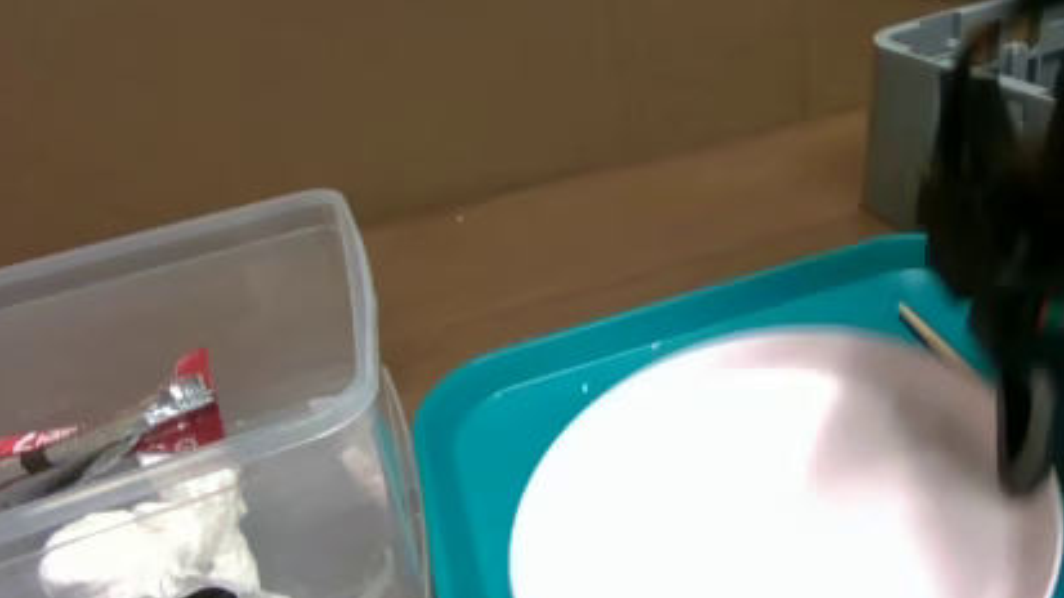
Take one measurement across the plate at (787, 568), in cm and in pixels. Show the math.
Physical size ~ 18.4 cm
Edges: (511, 547), (1060, 547)
Size in the image = 1060 - 511 = 549 px
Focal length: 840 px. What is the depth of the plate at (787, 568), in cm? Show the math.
Depth = focal length * physical size / size in the image = 840 * 18.4 / 549 = 28.2 cm
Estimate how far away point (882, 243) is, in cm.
44.8
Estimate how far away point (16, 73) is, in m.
0.486
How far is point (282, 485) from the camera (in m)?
0.245
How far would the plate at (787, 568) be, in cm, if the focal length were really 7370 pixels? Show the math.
Depth = focal length * physical size / size in the image = 7370 * 18.4 / 549 = 247.0 cm
